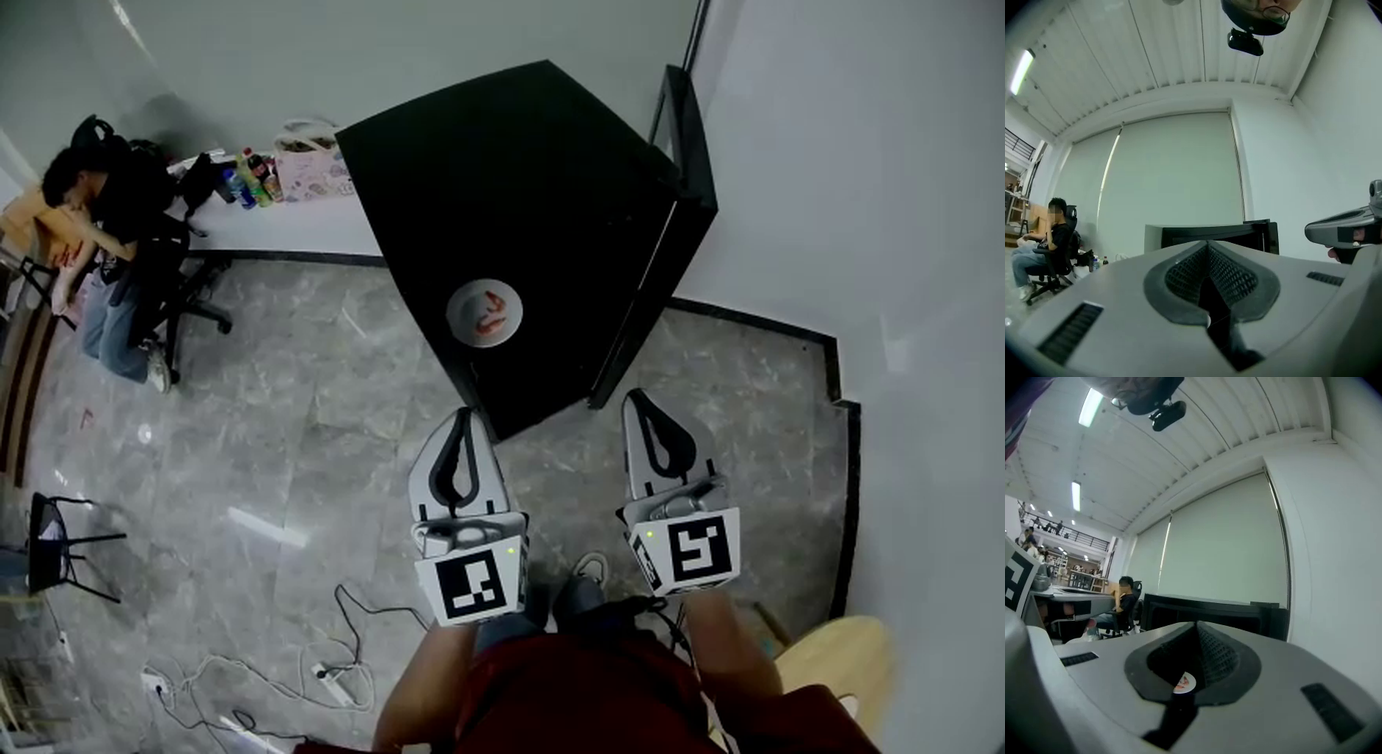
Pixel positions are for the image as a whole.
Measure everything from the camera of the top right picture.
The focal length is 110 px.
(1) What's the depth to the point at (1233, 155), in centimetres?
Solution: About 123.2 centimetres.
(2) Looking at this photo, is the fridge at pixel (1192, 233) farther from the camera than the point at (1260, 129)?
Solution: No
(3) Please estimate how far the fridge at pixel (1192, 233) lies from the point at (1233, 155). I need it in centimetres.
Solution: 118.8 centimetres
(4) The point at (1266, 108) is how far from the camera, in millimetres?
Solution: Maybe 1148 millimetres.
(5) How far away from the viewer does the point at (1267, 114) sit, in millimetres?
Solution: 1108 millimetres.
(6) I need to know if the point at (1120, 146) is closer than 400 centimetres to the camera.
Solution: Yes
